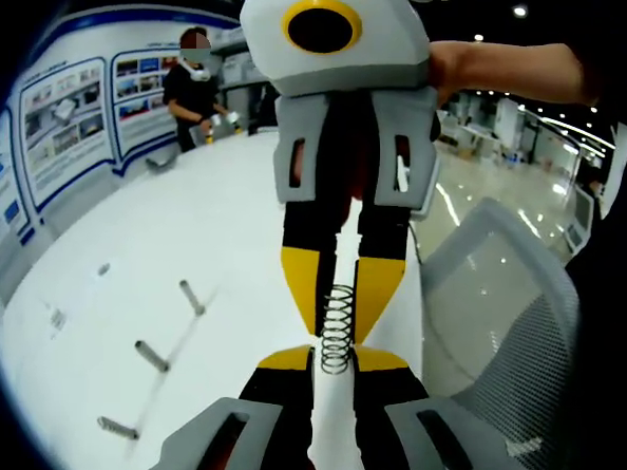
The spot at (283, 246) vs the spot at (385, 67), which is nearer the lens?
spot at (385, 67)
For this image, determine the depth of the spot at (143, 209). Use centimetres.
53.1
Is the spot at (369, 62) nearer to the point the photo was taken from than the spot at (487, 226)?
yep
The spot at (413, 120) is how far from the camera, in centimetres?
8.4
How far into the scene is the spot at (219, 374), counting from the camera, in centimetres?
19.6
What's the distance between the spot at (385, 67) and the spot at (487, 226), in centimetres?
27.0
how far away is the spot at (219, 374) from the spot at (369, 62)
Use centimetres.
28.4
